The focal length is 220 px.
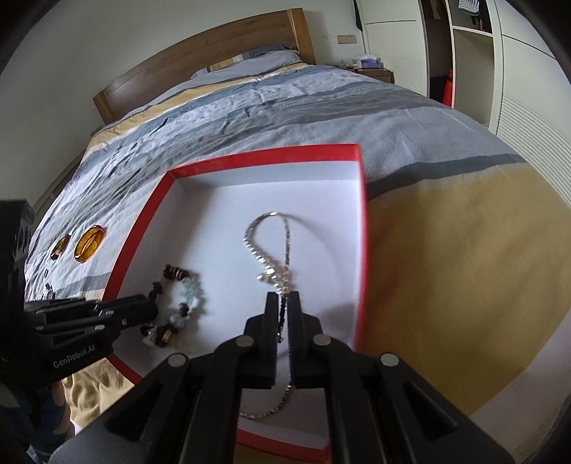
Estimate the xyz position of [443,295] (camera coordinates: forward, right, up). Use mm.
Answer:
(106, 100, -34)

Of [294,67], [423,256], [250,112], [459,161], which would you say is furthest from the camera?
[294,67]

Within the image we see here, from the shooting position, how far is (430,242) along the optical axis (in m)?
0.129

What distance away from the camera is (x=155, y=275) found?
185 millimetres

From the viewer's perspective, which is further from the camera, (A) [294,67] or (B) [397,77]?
(B) [397,77]

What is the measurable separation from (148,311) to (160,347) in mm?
31

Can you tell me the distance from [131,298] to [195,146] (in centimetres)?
31.8

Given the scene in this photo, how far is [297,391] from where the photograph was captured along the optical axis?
0.341 feet

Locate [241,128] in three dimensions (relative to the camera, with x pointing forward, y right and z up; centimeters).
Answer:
(36.3, -7.6, 20.7)

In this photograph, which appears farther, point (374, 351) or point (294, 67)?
point (294, 67)

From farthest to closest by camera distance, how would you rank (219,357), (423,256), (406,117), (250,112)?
(250,112) → (406,117) → (423,256) → (219,357)

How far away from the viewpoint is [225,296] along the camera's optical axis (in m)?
0.155

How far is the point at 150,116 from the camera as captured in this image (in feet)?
3.294

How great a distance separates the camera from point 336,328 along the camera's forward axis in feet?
0.390

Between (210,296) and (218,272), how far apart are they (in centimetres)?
2.1

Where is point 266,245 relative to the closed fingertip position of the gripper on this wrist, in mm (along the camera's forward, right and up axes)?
(44, -13, 33)

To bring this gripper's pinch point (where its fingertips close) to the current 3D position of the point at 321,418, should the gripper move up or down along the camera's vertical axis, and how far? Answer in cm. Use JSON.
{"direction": "down", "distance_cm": 6.1}

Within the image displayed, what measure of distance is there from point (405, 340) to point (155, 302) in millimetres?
193

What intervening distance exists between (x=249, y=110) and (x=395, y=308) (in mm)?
504

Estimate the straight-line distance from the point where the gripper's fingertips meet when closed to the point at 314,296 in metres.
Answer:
0.020

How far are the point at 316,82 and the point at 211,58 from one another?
1198mm

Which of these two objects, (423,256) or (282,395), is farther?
(423,256)

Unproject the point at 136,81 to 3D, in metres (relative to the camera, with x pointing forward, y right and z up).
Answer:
(1.112, -1.173, 1.274)

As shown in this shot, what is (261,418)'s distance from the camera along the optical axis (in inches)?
3.81

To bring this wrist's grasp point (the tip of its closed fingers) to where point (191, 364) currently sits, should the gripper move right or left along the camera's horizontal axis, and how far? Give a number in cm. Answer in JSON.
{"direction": "left", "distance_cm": 3.3}

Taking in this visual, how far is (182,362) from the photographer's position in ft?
0.200

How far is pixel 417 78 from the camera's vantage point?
2.932ft
